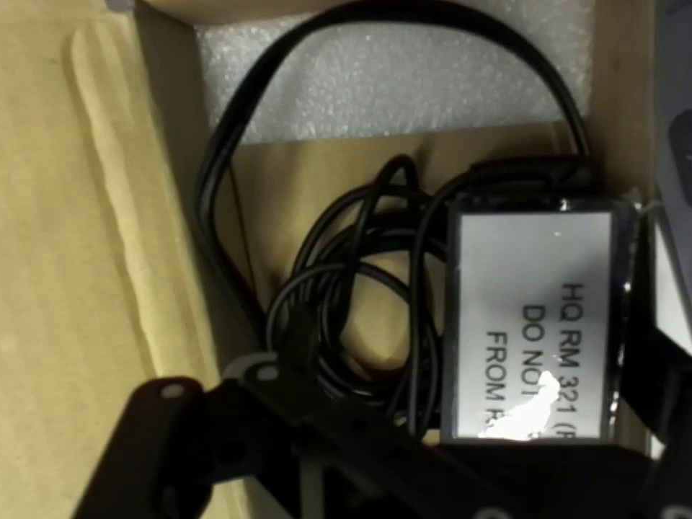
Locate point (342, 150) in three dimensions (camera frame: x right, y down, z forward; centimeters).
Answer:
(-0.1, -3.5, 16.9)

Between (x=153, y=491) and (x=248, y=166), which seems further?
(x=248, y=166)

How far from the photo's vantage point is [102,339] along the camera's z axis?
136 millimetres

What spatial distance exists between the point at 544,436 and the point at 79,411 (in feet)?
0.397

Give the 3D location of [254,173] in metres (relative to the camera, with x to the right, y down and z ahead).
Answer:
(-0.030, -0.028, 0.173)

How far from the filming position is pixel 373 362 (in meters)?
0.187

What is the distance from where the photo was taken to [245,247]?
17.8 cm

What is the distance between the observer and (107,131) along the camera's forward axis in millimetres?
132

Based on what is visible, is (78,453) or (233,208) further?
(233,208)

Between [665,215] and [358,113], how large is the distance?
0.103 m

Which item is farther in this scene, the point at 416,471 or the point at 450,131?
the point at 450,131

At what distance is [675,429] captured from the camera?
0.292ft

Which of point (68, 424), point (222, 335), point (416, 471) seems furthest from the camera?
point (222, 335)

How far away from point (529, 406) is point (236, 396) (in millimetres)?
77

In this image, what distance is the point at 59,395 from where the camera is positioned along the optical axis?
13.3cm

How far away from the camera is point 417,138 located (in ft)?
0.544

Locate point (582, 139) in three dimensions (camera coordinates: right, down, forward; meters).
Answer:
(0.072, -0.036, 0.159)

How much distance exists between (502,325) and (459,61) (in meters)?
0.080

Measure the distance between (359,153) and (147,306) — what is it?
0.078m

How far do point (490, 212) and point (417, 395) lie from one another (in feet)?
0.237

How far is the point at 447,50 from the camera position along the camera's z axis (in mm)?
158

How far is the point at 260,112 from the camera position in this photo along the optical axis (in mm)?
167

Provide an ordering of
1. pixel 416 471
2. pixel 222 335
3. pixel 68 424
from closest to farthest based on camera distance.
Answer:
1. pixel 416 471
2. pixel 68 424
3. pixel 222 335
